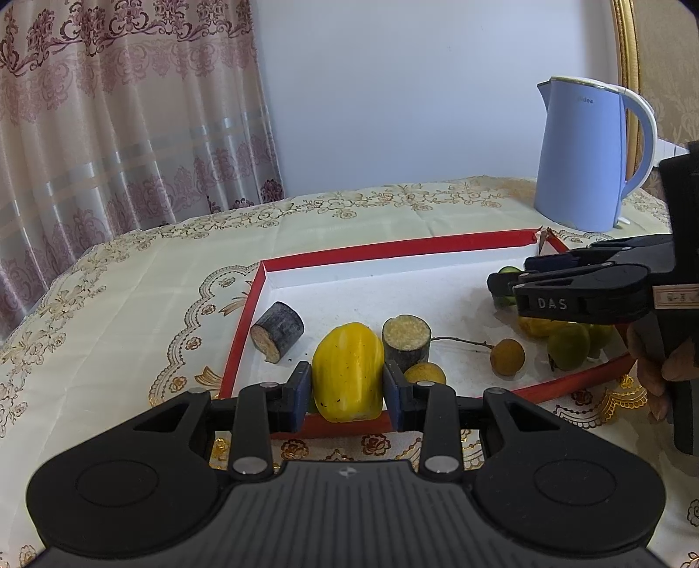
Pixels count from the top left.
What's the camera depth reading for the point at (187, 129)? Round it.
In camera coordinates, the point at (187, 129) has a depth of 85 cm.
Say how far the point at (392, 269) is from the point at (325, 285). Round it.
The Euclidean distance from the point at (392, 269) to the point at (325, 285) measures 7 cm.
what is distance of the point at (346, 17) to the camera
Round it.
From the lens, the point at (346, 17) is about 83 cm away.
